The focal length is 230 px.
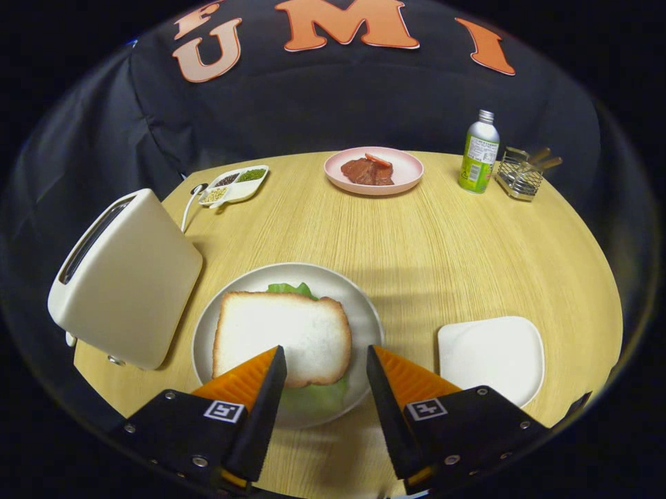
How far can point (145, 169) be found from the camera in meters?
0.680

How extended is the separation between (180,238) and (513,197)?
635 millimetres

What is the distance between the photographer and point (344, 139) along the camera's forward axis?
65.9 cm

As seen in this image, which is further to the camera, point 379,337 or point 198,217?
point 198,217

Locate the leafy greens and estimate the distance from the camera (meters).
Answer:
(313,398), 0.162 meters

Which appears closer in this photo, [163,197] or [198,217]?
[198,217]

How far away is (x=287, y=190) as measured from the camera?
0.465 metres

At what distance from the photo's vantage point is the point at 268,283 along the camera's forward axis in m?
0.266

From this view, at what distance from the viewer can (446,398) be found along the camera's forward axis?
0.066 meters

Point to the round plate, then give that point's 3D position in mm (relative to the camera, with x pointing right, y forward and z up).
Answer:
(363, 305), at (32, 227, -66)

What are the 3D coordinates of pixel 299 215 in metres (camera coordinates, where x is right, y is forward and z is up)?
(-0.059, 0.396, 0.070)

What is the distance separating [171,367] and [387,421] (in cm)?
28.3

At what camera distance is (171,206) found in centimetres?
51.6

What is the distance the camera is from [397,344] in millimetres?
214

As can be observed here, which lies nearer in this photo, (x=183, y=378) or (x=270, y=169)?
(x=183, y=378)

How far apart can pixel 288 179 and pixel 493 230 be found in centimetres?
44.6

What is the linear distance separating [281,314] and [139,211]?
0.217 m

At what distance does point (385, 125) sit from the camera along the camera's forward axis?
23.06 inches

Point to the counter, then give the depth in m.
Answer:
[431, 243], 0.313 m

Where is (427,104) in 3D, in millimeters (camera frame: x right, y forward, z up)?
(278, 489, 488)
